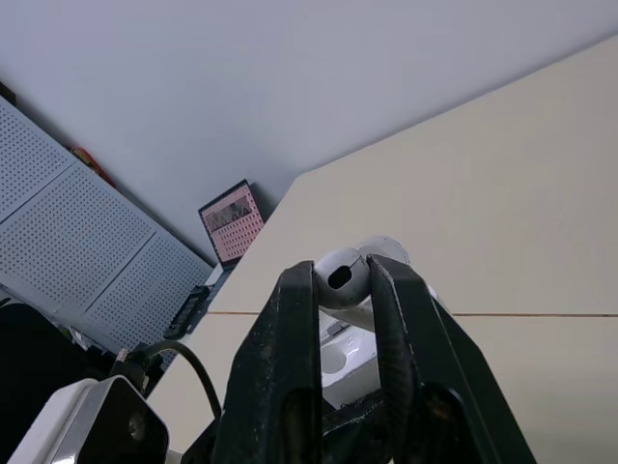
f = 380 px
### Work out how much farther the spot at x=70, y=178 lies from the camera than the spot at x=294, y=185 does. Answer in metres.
0.41 m

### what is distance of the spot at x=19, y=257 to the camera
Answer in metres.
1.22 m

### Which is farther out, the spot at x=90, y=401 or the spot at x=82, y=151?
The spot at x=82, y=151

